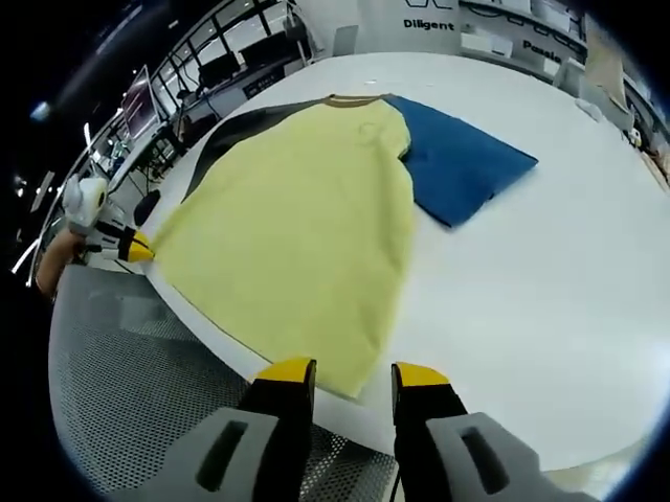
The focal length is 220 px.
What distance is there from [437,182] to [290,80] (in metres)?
0.790

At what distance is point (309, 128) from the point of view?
297mm

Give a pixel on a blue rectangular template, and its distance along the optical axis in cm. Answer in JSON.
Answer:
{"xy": [466, 162], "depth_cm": 19.5}

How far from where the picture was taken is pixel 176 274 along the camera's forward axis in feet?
0.720

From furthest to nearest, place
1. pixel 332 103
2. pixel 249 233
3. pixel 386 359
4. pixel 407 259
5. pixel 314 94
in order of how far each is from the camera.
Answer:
pixel 314 94 → pixel 332 103 → pixel 249 233 → pixel 407 259 → pixel 386 359

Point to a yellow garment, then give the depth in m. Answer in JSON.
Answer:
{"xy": [304, 220], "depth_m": 0.203}

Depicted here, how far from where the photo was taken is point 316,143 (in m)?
0.267

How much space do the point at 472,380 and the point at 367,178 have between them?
199 millimetres

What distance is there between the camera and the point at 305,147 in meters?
0.268

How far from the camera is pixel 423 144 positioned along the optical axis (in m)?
0.221

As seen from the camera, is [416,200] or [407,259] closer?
[407,259]

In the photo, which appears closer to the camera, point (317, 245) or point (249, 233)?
point (317, 245)

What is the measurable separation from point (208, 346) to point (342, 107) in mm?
397

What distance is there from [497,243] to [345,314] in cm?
13.5

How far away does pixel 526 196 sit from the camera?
0.540 ft

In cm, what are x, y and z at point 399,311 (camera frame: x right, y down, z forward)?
(3.6, 3.4, 14.5)

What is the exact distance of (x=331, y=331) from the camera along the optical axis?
148 millimetres

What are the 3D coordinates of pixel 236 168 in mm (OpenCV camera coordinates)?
(-170, -143, 288)

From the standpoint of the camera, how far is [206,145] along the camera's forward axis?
13.53 inches
